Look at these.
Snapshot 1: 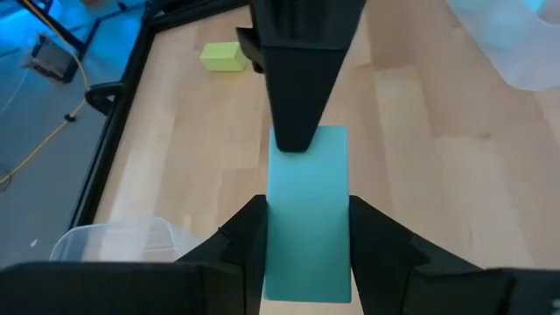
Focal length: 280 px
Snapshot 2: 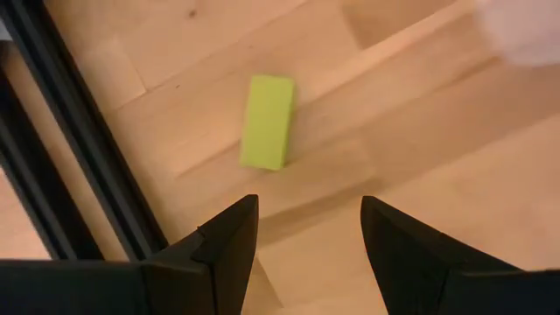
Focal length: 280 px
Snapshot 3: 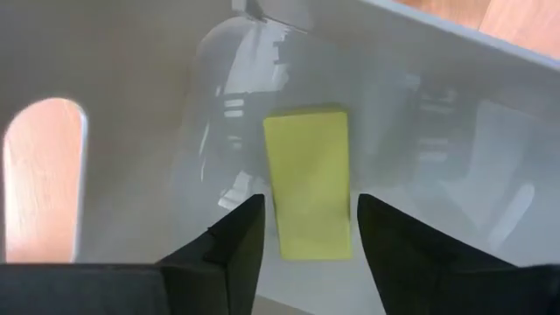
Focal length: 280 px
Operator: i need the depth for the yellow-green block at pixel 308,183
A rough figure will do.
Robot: Approximately 99 millimetres.
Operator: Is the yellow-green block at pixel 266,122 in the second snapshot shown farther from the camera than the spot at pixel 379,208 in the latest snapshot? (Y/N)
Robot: Y.
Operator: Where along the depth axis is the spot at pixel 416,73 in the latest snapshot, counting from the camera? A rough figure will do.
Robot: Approximately 111 millimetres.
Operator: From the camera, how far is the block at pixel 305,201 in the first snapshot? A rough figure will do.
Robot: Approximately 101 millimetres.
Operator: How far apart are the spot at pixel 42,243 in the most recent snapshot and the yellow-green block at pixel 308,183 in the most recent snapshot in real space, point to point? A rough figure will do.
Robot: Approximately 161 millimetres.
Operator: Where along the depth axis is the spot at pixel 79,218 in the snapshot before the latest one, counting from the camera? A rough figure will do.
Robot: Approximately 204 millimetres.
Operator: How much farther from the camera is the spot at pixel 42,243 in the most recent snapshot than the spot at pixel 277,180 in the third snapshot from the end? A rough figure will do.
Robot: 55 millimetres.
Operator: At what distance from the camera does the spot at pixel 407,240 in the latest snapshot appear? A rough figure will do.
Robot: Approximately 69 millimetres.
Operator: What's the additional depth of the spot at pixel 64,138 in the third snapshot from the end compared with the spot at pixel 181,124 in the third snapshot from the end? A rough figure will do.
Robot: Approximately 1712 millimetres.
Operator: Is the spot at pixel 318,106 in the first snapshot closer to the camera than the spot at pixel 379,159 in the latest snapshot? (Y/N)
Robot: Y.
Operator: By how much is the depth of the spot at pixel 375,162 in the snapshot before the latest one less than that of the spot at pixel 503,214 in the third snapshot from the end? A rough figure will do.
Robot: 35 millimetres.
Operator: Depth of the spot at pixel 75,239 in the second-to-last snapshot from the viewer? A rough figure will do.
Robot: Approximately 198 millimetres.
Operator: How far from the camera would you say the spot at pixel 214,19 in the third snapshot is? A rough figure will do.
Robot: Approximately 112 millimetres.
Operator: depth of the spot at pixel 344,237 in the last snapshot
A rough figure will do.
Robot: Approximately 104 millimetres.
